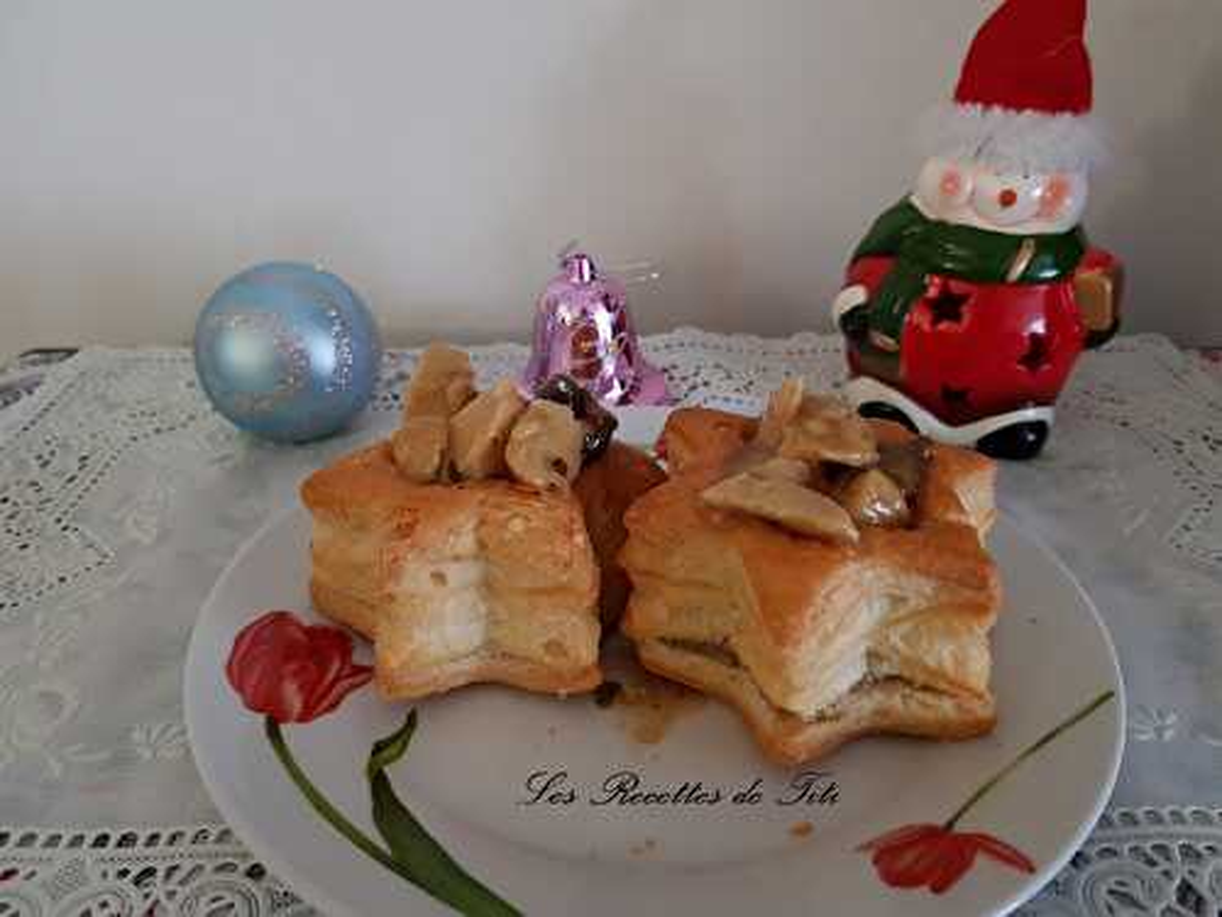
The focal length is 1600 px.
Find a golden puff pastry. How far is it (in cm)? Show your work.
Position in the image: (817, 600)
Edges: (626, 546), (988, 649)
Size in the image = sqrt((988 - 626)^2 + (649 - 546)^2) = 376 px
True size ≈ 8.8 cm
Distance = focal length * true size / size in the image = 1600 * 8.8 / 376 = 37.4 cm
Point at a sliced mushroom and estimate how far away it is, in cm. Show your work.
Position in the image: (785, 507)
Edges: (709, 487), (856, 529)
Size in the image = sqrt((856 - 709)^2 + (529 - 487)^2) = 153 px
True size ≈ 3.5 cm
Distance = focal length * true size / size in the image = 1600 * 3.5 / 153 = 36.6 cm
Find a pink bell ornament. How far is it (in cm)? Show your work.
Position in the image: (590, 338)
Edges: (553, 279), (639, 404)
Size in the image = sqrt((639 - 553)^2 + (404 - 279)^2) = 152 px
True size ≈ 5.1 cm
Distance = focal length * true size / size in the image = 1600 * 5.1 / 152 = 53.7 cm
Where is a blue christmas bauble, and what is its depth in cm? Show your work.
Position in the image: (287, 353)
Edges: (201, 314), (372, 390)
Size in the image = sqrt((372 - 201)^2 + (390 - 314)^2) = 187 px
True size ≈ 6.0 cm
Distance = focal length * true size / size in the image = 1600 * 6.0 / 187 = 51.3 cm
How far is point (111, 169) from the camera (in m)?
0.589
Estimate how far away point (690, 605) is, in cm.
39.6
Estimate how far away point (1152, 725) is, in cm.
40.0
